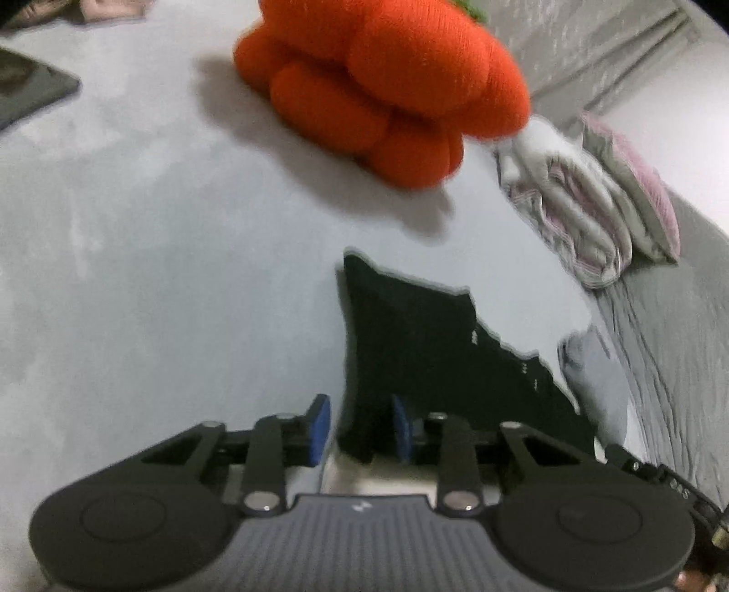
pixel <534, 301> range from camera: 20.3 inches
depth of pixel <612, 336>: 33.5 inches
farther one between pixel <570, 127> and pixel <267, 351>: pixel <570, 127>
pixel <329, 367> depth estimate: 7.7 inches
measured depth of pixel <570, 376>: 17.0 inches
pixel <164, 144> depth (from camera): 7.7 inches
